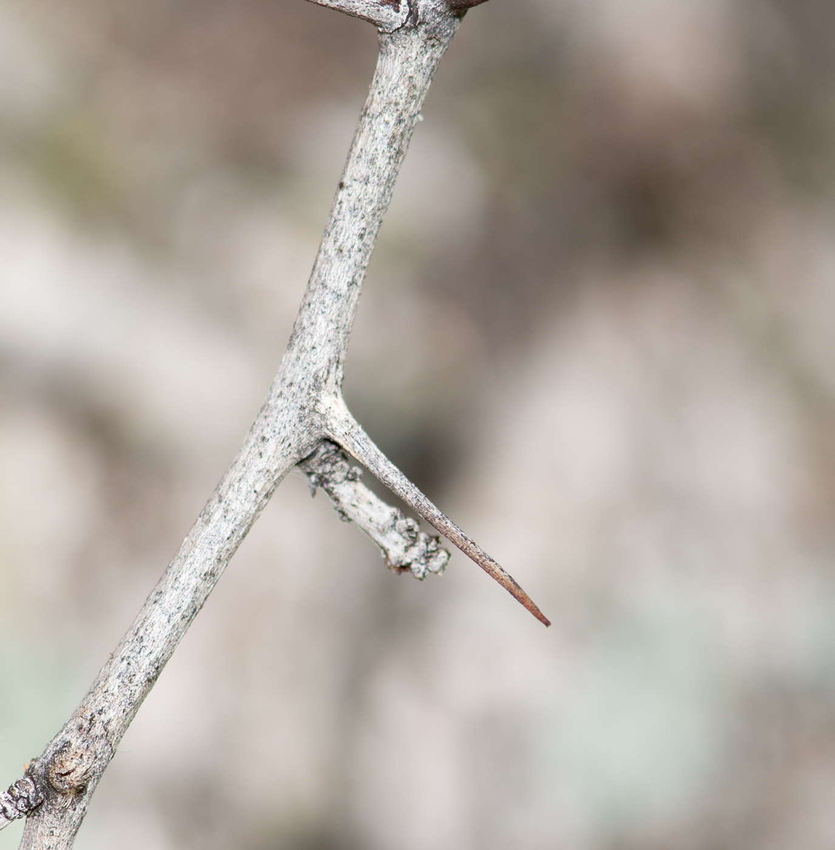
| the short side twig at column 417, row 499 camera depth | 0.084 m |
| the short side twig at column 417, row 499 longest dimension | 0.023 m |
